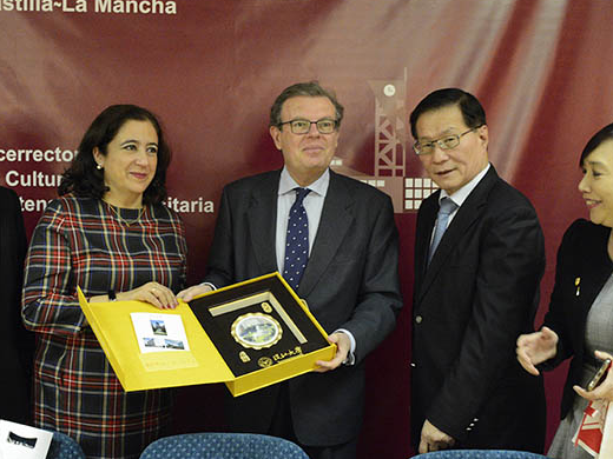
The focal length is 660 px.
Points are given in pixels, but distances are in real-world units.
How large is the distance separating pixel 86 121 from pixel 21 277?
2.84 ft

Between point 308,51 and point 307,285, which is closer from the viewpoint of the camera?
point 307,285

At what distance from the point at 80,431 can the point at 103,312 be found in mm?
535

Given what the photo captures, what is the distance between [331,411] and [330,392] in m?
0.06

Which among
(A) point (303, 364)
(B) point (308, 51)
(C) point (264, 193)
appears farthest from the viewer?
(B) point (308, 51)

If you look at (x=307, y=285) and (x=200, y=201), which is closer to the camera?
(x=307, y=285)

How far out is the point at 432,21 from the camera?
2.98m

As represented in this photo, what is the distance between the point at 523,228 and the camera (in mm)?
2133

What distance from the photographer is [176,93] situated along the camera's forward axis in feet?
9.63

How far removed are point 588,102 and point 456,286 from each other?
4.43 ft

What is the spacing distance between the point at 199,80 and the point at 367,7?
82 centimetres

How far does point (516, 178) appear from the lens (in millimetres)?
3071

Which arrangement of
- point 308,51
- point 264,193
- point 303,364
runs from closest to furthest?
point 303,364 < point 264,193 < point 308,51

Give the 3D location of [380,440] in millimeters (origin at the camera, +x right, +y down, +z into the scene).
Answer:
(339, 985, 3133)

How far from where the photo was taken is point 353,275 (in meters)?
2.37

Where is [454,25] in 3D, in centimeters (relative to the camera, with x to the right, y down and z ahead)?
(65, -91, 298)

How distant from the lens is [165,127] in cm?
294

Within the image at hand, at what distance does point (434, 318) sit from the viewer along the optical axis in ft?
7.40

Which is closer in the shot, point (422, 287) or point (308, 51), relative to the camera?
point (422, 287)

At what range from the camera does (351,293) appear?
2383 millimetres

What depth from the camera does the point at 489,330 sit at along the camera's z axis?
2122 millimetres

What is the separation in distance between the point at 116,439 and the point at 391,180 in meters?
1.62

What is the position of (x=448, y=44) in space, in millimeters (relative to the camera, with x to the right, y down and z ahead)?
(629, -828, 2989)
